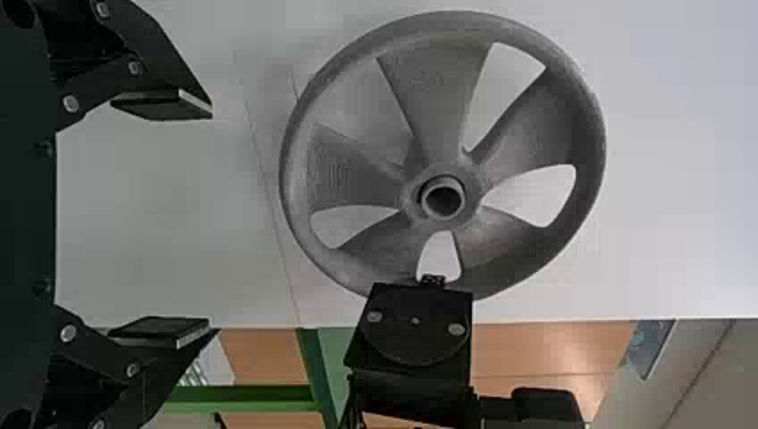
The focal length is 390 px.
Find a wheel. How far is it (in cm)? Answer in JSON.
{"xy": [429, 49], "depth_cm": 27.8}
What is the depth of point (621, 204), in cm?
45.9
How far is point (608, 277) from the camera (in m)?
0.523
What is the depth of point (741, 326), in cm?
165.8
